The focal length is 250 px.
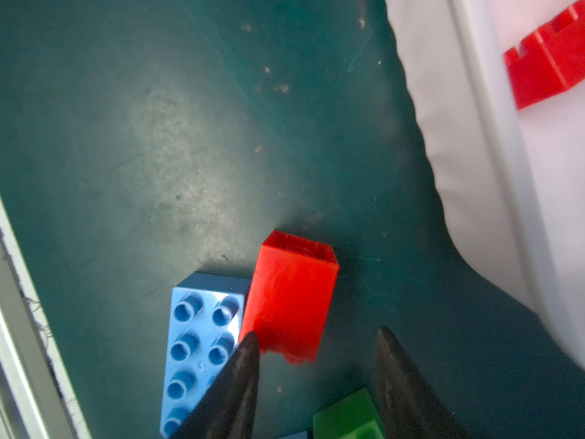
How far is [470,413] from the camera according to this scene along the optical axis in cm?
13.1

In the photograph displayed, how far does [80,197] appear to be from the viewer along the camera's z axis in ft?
0.439

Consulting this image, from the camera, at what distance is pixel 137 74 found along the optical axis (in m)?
0.124

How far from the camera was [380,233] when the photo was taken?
0.406 feet

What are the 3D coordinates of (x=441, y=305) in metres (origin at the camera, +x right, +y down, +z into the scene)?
(0.078, 0.042, 0.125)

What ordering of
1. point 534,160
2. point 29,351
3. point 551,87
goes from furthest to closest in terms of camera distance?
1. point 29,351
2. point 534,160
3. point 551,87

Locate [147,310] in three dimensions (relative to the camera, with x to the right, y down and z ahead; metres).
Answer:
(-0.074, 0.043, 0.138)

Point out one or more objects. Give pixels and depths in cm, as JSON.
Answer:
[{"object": "red brick", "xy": [290, 296], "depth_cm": 9.8}]

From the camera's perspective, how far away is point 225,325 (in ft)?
0.363

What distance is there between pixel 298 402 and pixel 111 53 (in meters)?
0.192

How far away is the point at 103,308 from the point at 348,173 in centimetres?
14.2

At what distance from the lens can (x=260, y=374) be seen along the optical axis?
0.451ft

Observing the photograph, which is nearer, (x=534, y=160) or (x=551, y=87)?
(x=551, y=87)

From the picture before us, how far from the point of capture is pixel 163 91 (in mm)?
124

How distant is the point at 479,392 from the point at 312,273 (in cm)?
11.8

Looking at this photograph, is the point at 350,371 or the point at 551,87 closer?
the point at 551,87

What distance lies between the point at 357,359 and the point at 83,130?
0.581 ft

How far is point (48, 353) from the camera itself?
0.475 ft
